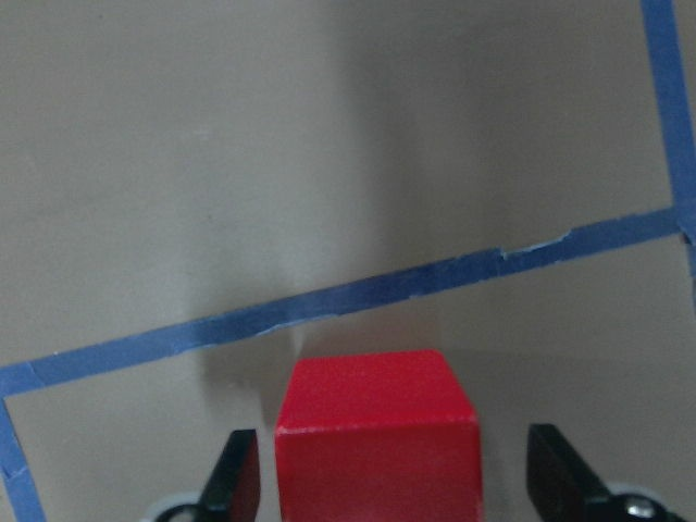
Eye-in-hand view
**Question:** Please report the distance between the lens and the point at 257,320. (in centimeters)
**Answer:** 16.4 centimeters

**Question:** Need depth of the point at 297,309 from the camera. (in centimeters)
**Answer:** 16.4 centimeters

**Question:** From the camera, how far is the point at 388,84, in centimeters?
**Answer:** 15.4 centimeters

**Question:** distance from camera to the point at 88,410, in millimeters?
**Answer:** 167 millimeters

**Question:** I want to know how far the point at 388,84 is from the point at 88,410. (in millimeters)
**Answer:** 144 millimeters

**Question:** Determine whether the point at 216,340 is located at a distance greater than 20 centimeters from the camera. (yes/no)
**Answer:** No

